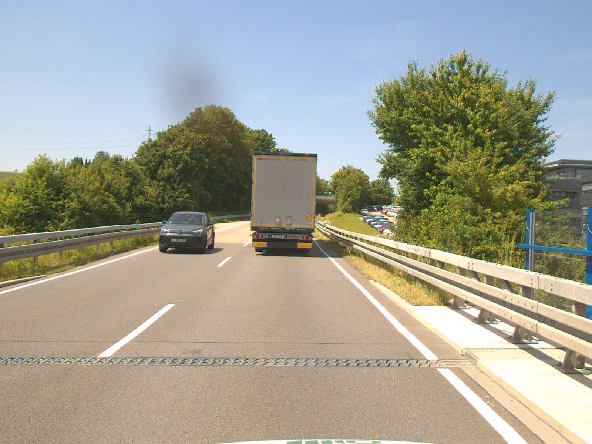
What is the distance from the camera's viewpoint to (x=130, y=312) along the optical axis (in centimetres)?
935

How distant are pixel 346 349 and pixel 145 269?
1075 centimetres

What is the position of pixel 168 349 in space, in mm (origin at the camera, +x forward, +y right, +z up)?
(6743, -1436, -1366)

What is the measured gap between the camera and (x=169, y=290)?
1227 centimetres

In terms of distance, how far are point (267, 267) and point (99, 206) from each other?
38204 millimetres

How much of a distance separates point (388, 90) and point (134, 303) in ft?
69.3

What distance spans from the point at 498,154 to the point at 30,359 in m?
20.5

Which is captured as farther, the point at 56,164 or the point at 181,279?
the point at 56,164

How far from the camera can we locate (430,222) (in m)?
24.8

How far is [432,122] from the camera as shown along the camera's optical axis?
93.4 ft

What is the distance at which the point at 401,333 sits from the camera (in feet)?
26.2

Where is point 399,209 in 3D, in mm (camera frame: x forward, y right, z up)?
(29611, 5158, 609)

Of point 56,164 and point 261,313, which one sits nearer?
point 261,313

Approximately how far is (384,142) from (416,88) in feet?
12.6

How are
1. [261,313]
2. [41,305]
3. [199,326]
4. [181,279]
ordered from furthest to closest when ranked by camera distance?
[181,279], [41,305], [261,313], [199,326]

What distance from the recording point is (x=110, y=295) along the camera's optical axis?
1147 centimetres

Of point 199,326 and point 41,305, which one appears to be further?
point 41,305

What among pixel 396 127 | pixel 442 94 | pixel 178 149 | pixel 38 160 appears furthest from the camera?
pixel 178 149

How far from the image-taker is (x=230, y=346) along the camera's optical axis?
698cm

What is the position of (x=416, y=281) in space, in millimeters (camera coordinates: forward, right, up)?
(12189, 2467, -1150)

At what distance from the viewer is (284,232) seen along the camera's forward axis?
26410mm

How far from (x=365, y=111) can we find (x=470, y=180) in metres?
9.34

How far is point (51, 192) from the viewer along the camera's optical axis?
49629mm
